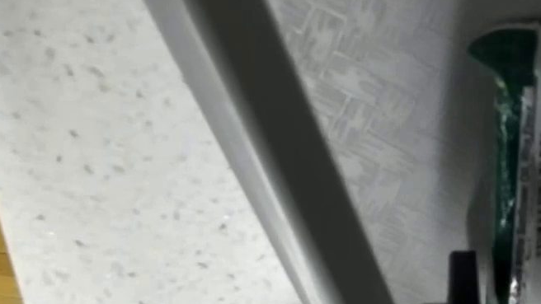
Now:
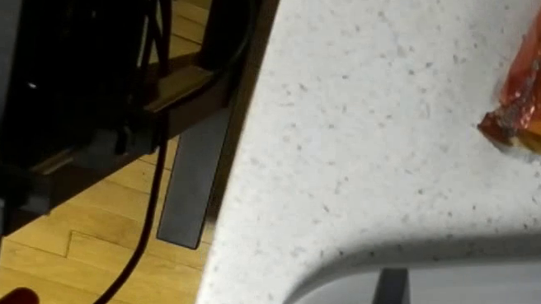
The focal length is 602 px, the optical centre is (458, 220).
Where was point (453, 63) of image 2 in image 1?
out of view
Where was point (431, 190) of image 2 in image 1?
out of view
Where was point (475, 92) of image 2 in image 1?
out of view
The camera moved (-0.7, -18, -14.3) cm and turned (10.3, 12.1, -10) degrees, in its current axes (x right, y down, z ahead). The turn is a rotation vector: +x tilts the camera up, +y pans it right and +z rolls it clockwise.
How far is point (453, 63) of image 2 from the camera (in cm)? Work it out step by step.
Match in image 1: out of view, so can't triangulate
Estimated depth ≈ 21.9 cm
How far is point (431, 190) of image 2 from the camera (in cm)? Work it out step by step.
Match in image 1: out of view, so can't triangulate
Estimated depth ≈ 23.5 cm
